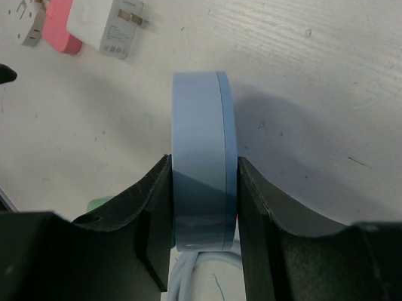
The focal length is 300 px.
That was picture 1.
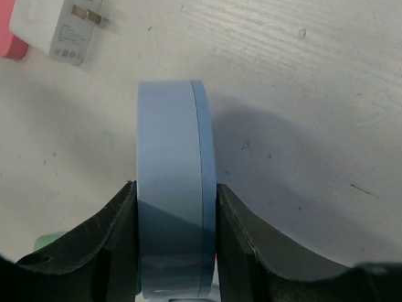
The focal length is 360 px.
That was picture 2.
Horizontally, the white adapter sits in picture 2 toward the left.
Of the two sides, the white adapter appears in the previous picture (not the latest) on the left.
